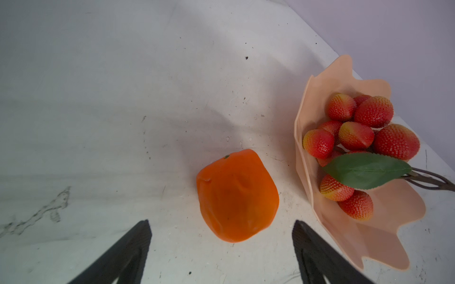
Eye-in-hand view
Would a robot be mistaken if it reported that the leaf near <362, 170> appears right of the orange near <237, 192> in the camera image?
A: no B: yes
A: no
Which half of a non-mirrored copy of this photo contains the part of the fruit bowl near <368, 239>, right or left?
A: right B: left
A: right
Assuming identical actual sizes, which would cover fewer pixels: the orange near <237, 192> or the leaf near <362, 170>?
A: the leaf B: the orange
A: the leaf
If the image were rotated 90 degrees counterclockwise, would the orange near <237, 192> be below or above the leaf near <362, 170>?
A: below B: above
A: below
If the arm drove the camera straight at either of the leaf near <362, 170> or the orange near <237, 192> at the same speed, which would leave more time to stop before impact?
A: the orange B: the leaf
B: the leaf
